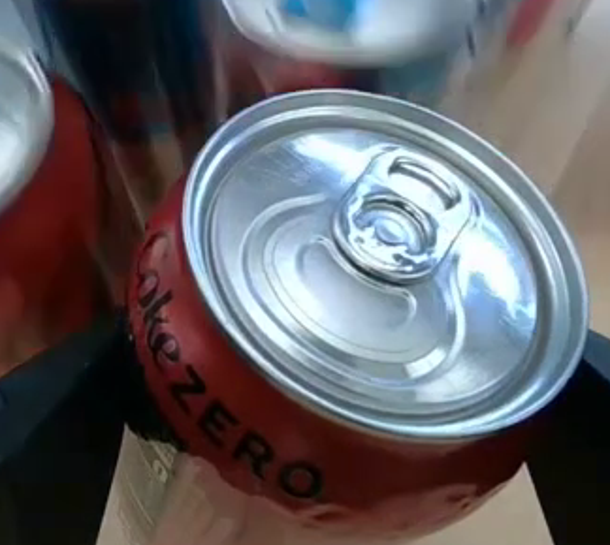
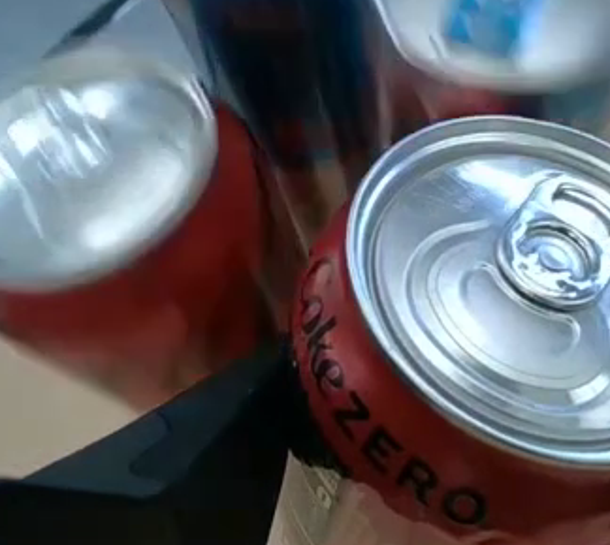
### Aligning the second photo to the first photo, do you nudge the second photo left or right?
Left

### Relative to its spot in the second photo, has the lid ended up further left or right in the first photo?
Left

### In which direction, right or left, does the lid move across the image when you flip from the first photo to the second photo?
Right

